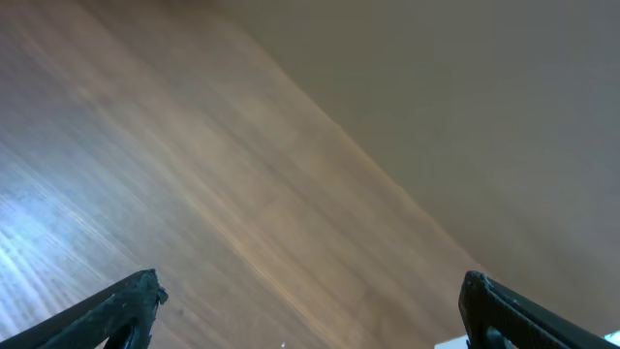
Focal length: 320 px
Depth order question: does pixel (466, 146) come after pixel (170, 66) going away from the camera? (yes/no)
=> yes
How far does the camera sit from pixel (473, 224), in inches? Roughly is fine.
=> 24 inches
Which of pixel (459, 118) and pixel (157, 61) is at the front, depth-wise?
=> pixel (157, 61)
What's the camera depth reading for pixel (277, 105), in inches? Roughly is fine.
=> 21 inches
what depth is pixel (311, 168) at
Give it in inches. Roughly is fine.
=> 19 inches
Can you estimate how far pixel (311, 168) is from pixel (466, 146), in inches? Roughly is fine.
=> 11 inches
